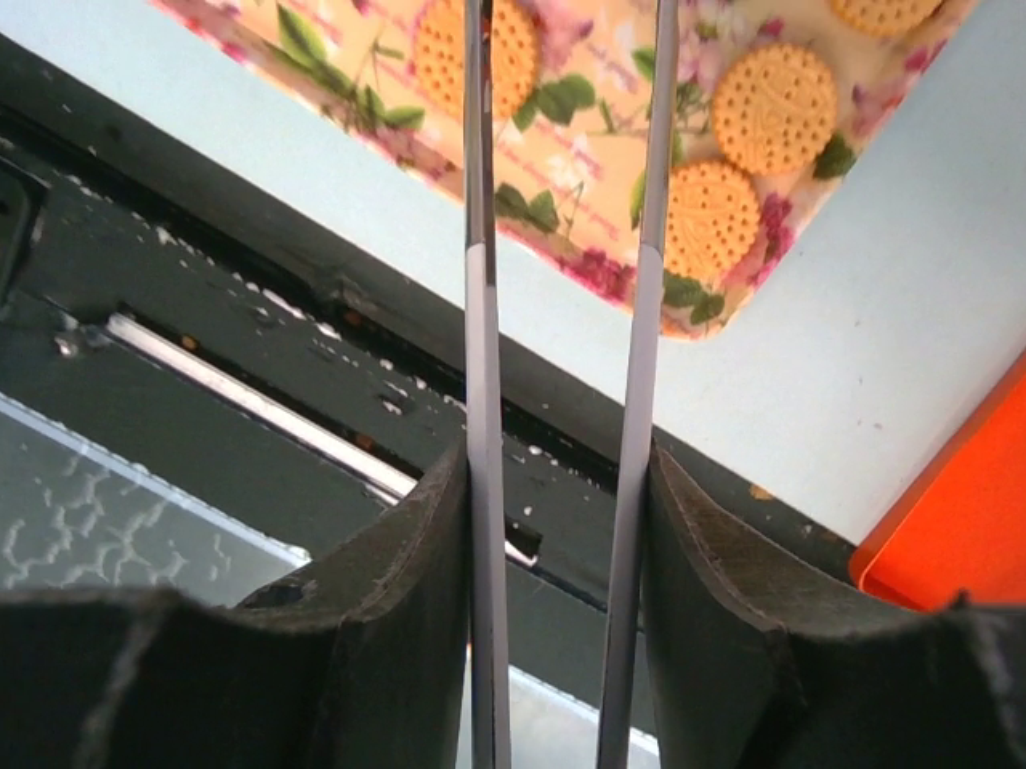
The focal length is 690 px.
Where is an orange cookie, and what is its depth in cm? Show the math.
Pixel: (775, 103)
Edges: (774, 45), (774, 173)
Size in the image = 173 - 45 = 128 px
True size ~ 4.6 cm
Depth = focal length * true size / size in the image = 690 * 4.6 / 128 = 24.8 cm
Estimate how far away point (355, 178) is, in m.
0.295
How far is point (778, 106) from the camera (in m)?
0.261
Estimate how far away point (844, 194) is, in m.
0.286
